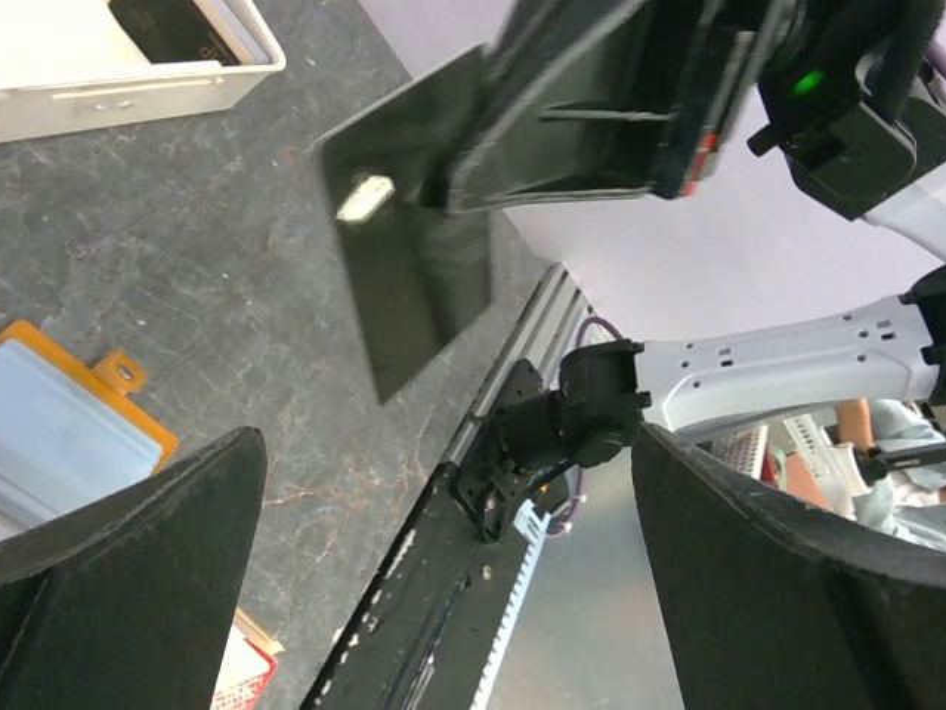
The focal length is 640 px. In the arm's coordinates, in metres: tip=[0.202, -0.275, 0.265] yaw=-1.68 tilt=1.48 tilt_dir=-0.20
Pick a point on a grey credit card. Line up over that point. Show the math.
Grey credit card: pixel (414, 247)
Where the gripper would land: (79, 599)
Offset right in the image ≈ -0.013 m (measured in the arm's xy plane; from this camera angle, the point appears right of the landing spot)
Offset up in the image ≈ 0.048 m
Image right, in the arm's axes = (cos(yaw), sin(yaw)) = (cos(-1.68), sin(-1.68)) = (-0.109, -0.994)
Image up, in the arm's axes = (-sin(yaw), cos(yaw)) = (0.994, -0.109)
Move = offset right × image right + offset up × image up = -0.013 × (-0.109, -0.994) + 0.048 × (0.994, -0.109) = (0.049, 0.008) m
New position = tip + move = (0.202, -0.275) + (0.049, 0.008) = (0.251, -0.267) m
Length of the move = √(0.049² + 0.008²) = 0.050 m
Lined up before moving (within 0.02 m)? 0.050 ≥ 0.02, so no
